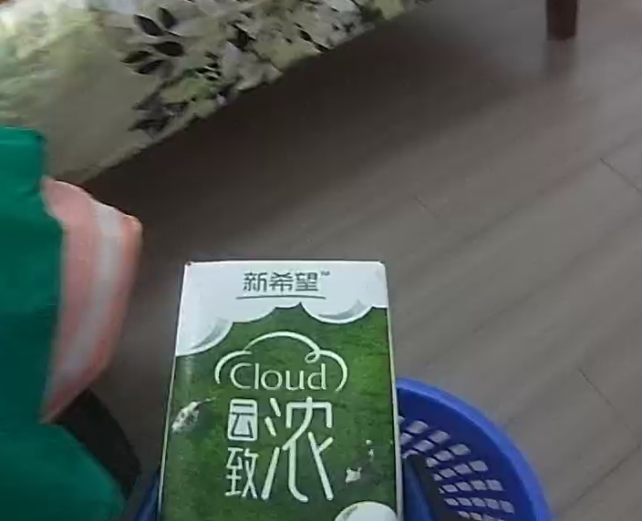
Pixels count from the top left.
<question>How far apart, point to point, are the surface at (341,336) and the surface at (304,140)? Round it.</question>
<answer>Straight line: 85 cm.</answer>
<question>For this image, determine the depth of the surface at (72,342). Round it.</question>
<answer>Its depth is about 35 cm.</answer>
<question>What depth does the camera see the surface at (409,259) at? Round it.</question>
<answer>About 75 cm.</answer>
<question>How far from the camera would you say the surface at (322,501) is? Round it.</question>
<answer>I'd say 10 cm.</answer>
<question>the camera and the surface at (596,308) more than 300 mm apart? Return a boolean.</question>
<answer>true</answer>
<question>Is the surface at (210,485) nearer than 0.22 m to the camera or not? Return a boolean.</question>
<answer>true</answer>
